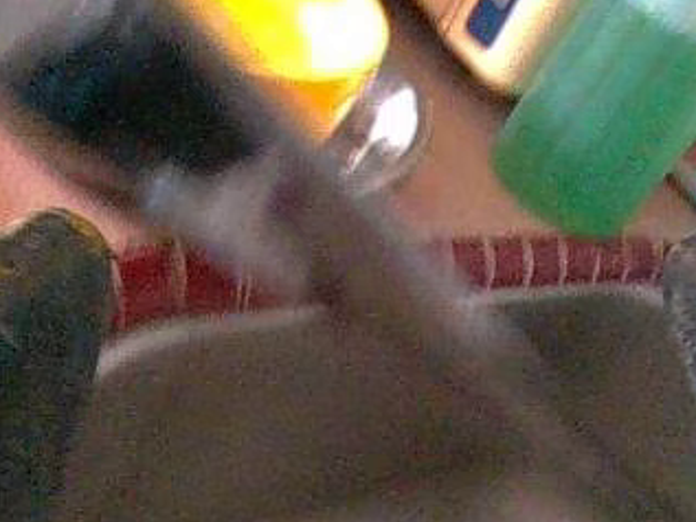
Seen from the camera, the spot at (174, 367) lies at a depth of 23.2 cm.
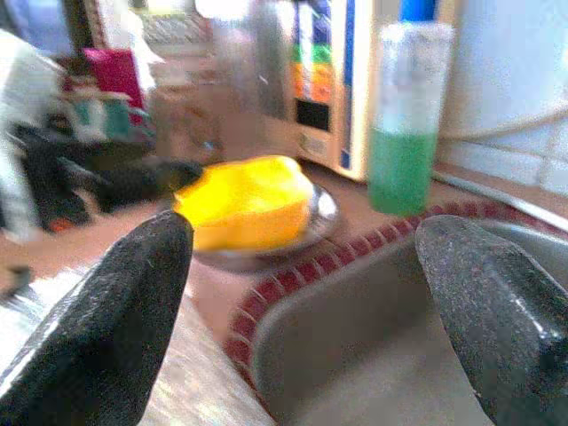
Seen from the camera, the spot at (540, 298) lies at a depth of 6.1 cm.
